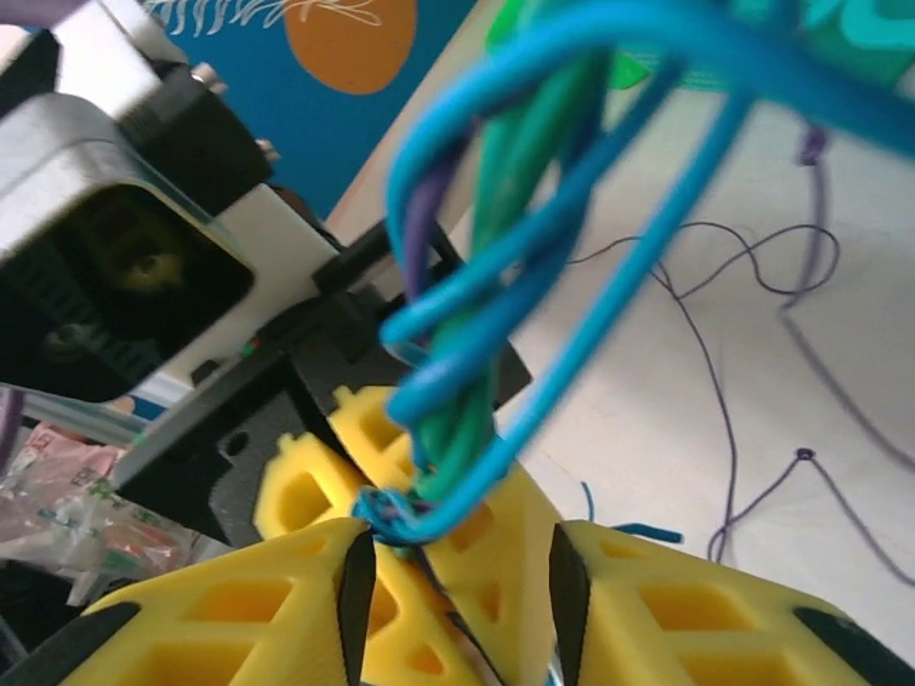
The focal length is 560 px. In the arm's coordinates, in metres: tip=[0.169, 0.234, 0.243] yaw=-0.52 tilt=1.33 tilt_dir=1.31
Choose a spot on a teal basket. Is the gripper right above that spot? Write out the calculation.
Teal basket: at (865, 36)
Going straight down, the gripper lands at: (501, 559)
Offset right in the image ≈ 0.125 m
Offset up in the image ≈ 0.229 m
Image right, in the arm's axes = (cos(yaw), sin(yaw)) = (cos(-0.52), sin(-0.52)) = (0.868, -0.497)
Image up, in the arm's axes = (-sin(yaw), cos(yaw)) = (0.497, 0.868)
Move = offset right * image right + offset up * image up = 0.125 * (0.868, -0.497) + 0.229 * (0.497, 0.868) = (0.222, 0.137) m
Target = tip + move = (0.169, 0.234) + (0.222, 0.137) = (0.391, 0.371) m
Length of the move = sqrt(0.222^2 + 0.137^2) = 0.261 m
Lined up (within 0.02 m)? 0.261 >= 0.02, so no
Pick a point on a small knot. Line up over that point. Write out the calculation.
Small knot: at (815, 139)
Going straight down, the gripper lands at: (501, 559)
Offset right in the image ≈ 0.099 m
Offset up in the image ≈ 0.309 m
Image right, in the arm's axes = (cos(yaw), sin(yaw)) = (cos(-0.52), sin(-0.52)) = (0.868, -0.497)
Image up, in the arm's axes = (-sin(yaw), cos(yaw)) = (0.497, 0.868)
Move = offset right * image right + offset up * image up = 0.099 * (0.868, -0.497) + 0.309 * (0.497, 0.868) = (0.240, 0.219) m
Target = tip + move = (0.169, 0.234) + (0.240, 0.219) = (0.409, 0.453) m
Length of the move = sqrt(0.240^2 + 0.219^2) = 0.325 m
Lined up before moving (within 0.02 m)? 0.325 >= 0.02, so no
